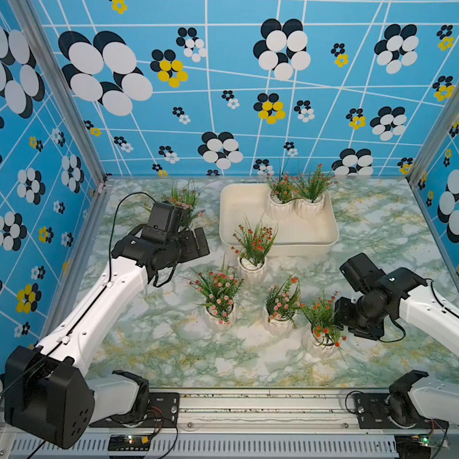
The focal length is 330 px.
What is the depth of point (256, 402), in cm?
78.3
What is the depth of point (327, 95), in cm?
101.4
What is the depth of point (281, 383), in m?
0.795
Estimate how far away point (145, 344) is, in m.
0.853
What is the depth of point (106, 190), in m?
1.224
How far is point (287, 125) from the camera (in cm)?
110.5
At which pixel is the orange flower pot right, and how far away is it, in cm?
(320, 180), 103.1 cm
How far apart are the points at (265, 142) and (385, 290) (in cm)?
71.1
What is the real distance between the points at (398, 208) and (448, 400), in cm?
69.6
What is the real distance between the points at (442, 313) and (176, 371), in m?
0.610
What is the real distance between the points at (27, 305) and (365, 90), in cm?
113.6
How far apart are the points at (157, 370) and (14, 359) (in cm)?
46.7
